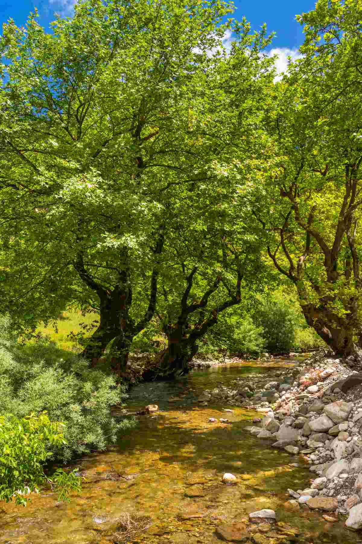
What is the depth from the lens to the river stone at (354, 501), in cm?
530.9
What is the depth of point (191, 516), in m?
5.43
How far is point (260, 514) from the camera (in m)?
5.30
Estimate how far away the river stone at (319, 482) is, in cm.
615.2
